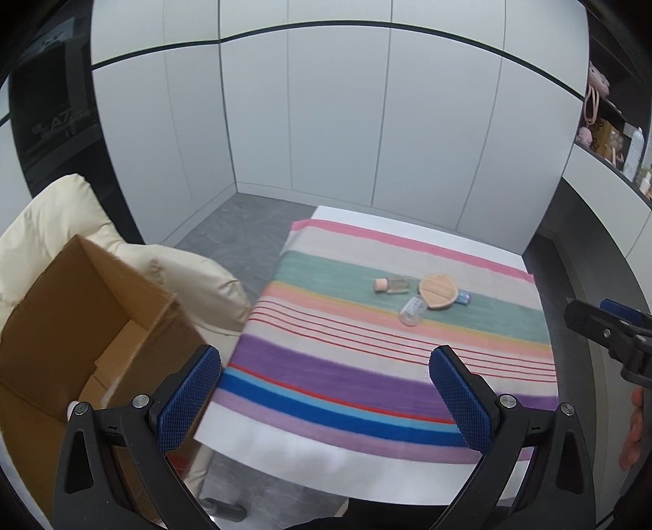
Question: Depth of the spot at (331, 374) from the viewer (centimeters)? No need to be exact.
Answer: 31 centimeters

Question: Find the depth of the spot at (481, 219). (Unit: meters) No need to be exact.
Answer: 1.06 meters

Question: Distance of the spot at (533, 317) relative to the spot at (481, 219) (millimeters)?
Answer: 865 millimeters

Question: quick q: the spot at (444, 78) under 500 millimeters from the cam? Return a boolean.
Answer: False

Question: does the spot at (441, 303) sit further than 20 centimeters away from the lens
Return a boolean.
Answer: True

